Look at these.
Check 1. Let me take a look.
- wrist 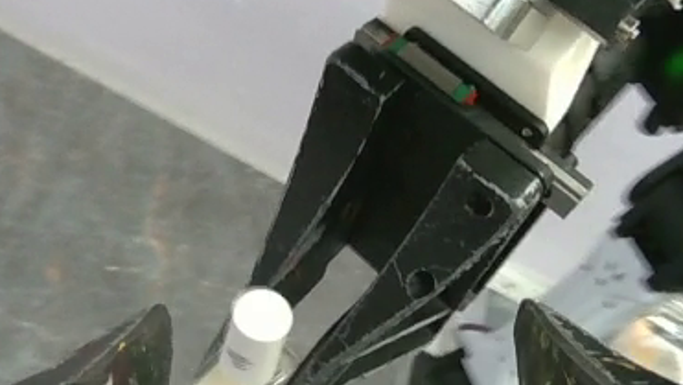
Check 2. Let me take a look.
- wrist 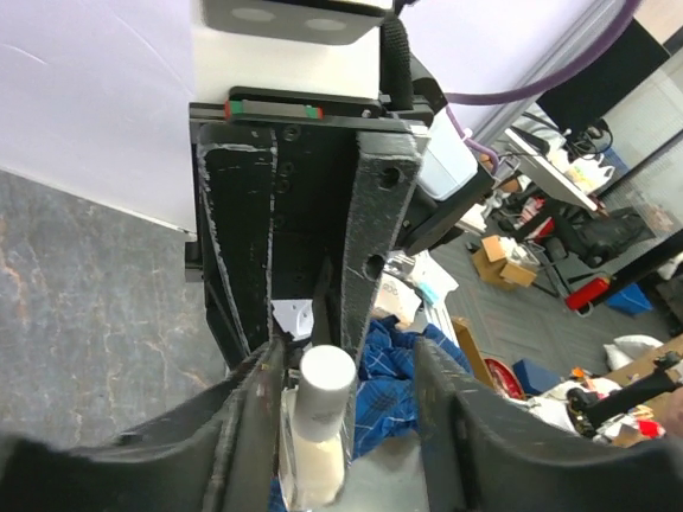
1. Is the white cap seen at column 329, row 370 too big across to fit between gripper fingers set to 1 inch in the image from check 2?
No.
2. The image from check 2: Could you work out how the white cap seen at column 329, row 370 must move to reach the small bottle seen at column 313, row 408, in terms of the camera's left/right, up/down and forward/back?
Left 0.2 inches, down 0.4 inches, forward 0.1 inches.
